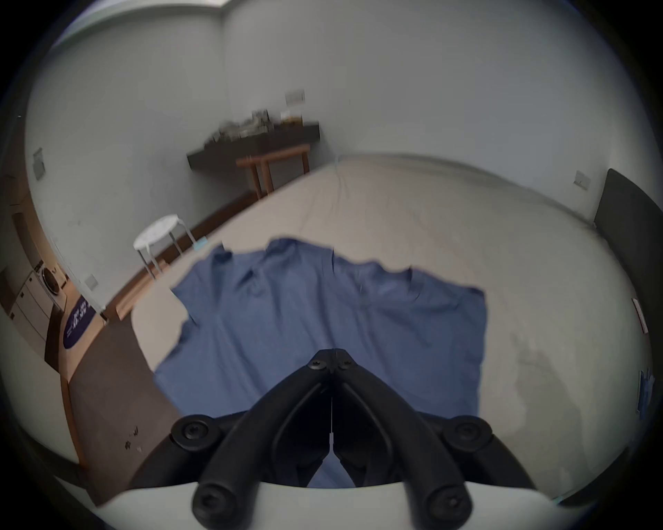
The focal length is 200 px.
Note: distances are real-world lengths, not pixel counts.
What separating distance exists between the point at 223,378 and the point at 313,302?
7.02 inches

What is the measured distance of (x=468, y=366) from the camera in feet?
0.66

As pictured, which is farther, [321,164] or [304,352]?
[321,164]

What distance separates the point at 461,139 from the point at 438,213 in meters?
0.87

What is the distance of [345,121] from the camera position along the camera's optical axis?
1138 mm

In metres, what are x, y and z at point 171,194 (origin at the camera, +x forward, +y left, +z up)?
(1.188, 1.317, 0.588)

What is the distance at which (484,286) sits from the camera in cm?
29.9

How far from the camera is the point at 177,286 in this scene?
0.35m

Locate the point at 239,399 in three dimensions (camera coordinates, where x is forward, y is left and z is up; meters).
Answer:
(0.195, 0.117, -0.171)

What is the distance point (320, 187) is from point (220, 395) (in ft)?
2.36

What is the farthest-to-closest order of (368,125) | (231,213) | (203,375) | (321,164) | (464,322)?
(231,213) > (321,164) > (368,125) > (464,322) > (203,375)

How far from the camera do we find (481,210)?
52.9 cm

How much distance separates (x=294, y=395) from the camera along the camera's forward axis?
0.214 feet

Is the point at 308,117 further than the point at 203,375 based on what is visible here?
Yes

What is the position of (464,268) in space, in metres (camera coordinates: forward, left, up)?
(0.339, -0.269, -0.006)

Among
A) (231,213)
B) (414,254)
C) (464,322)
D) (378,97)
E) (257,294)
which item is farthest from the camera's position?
(231,213)

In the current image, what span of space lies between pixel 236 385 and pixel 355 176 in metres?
0.84

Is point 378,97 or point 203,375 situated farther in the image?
point 378,97

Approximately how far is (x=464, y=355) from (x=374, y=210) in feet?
1.43

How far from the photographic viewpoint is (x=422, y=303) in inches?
11.25

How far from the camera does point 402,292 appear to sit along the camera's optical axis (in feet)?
1.01

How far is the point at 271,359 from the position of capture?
24.1 centimetres

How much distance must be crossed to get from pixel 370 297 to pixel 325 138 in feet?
4.64
